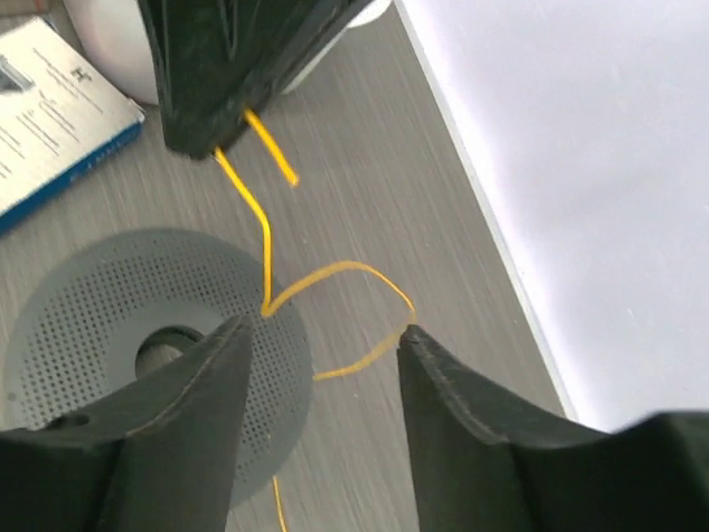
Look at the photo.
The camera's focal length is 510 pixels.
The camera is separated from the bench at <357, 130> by 59.0 centimetres.
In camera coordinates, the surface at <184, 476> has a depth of 8.4 centimetres.
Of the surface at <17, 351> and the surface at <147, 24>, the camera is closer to the surface at <147, 24>.
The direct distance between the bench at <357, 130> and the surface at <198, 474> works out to 53.5 centimetres.
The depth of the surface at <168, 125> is 14.9 centimetres.
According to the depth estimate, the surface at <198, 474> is 9.3 centimetres from the camera.
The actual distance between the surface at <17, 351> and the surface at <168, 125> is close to 22.1 centimetres.
